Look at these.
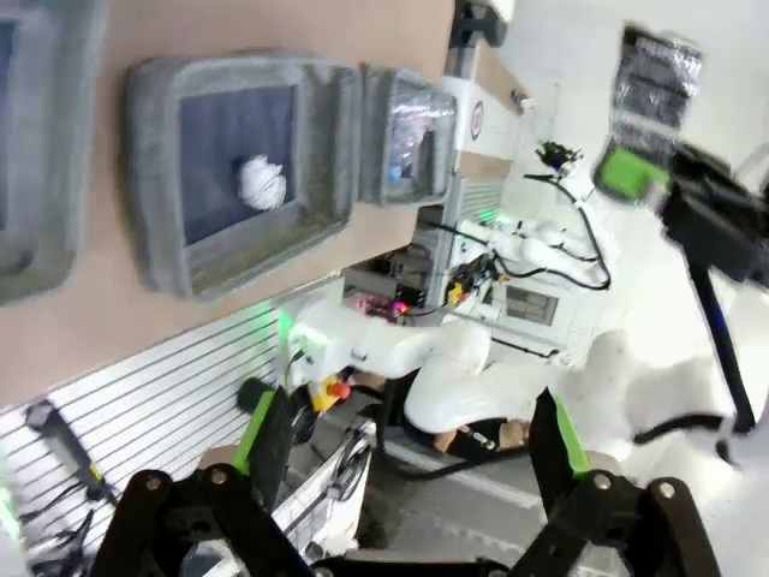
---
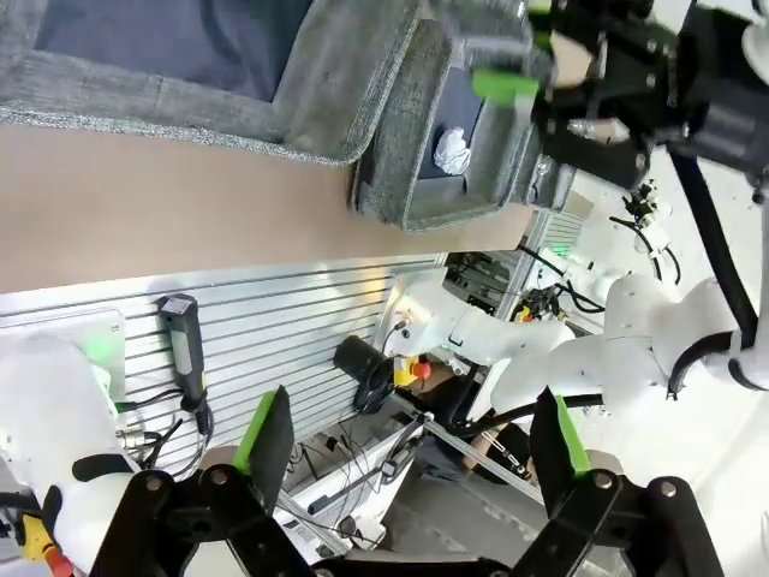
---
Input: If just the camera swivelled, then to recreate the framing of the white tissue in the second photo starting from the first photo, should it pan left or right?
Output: left
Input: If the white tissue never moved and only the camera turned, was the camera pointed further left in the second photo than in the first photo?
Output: yes
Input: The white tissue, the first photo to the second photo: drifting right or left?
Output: right
